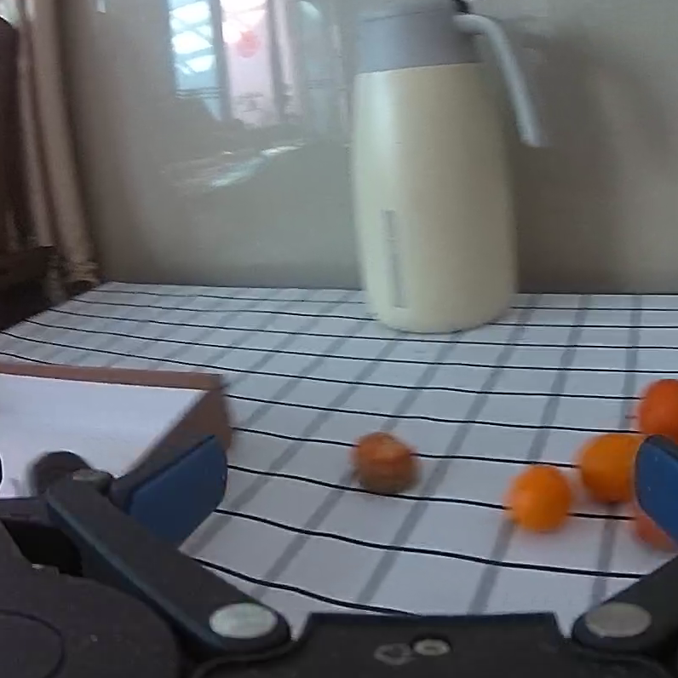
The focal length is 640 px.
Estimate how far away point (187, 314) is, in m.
0.632
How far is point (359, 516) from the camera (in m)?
0.304
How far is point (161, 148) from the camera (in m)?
0.743
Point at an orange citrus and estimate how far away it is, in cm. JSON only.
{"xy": [540, 493], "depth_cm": 27.1}
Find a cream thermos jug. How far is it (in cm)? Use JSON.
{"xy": [431, 170], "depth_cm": 48.8}
